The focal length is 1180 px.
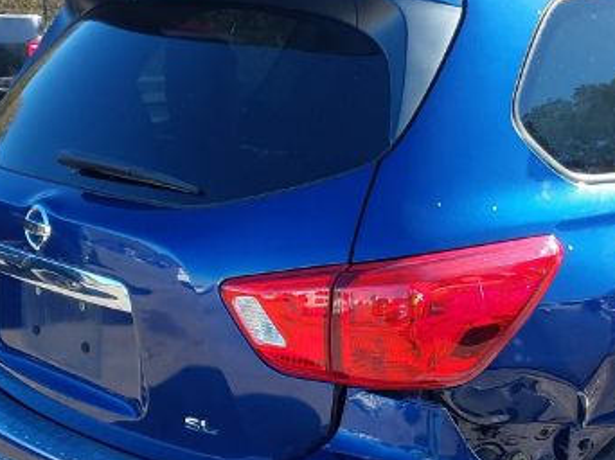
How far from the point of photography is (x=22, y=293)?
287 centimetres

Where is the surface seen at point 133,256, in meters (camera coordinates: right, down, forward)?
(-0.34, 0.05, 2.46)

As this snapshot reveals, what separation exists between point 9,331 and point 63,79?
2.14 feet

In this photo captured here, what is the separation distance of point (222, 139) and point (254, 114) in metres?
0.09

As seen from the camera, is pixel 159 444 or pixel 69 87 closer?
pixel 159 444

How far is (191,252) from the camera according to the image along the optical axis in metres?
2.36

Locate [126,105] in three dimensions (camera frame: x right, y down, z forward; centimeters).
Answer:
(-41, -29, 286)

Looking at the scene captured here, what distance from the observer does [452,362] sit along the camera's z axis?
215 cm

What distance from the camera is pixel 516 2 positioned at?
8.28 ft

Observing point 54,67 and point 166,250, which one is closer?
point 166,250

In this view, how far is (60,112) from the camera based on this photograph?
9.95 feet

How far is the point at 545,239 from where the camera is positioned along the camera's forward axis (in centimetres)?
227

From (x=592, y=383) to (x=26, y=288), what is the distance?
1.34 meters

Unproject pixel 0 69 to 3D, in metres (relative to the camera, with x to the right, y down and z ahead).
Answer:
(-1.60, -0.85, 6.62)

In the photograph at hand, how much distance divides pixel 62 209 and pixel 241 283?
596 millimetres

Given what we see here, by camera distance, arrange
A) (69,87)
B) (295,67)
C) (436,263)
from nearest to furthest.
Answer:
1. (436,263)
2. (295,67)
3. (69,87)

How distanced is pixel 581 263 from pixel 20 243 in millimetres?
1292

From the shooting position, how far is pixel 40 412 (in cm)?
281

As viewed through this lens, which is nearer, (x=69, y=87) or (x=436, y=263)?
(x=436, y=263)

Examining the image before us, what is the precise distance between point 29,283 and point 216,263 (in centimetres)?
68

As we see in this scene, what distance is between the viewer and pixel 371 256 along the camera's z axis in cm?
217

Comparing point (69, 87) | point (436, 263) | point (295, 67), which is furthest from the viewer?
point (69, 87)

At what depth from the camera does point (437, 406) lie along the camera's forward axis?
84.4 inches
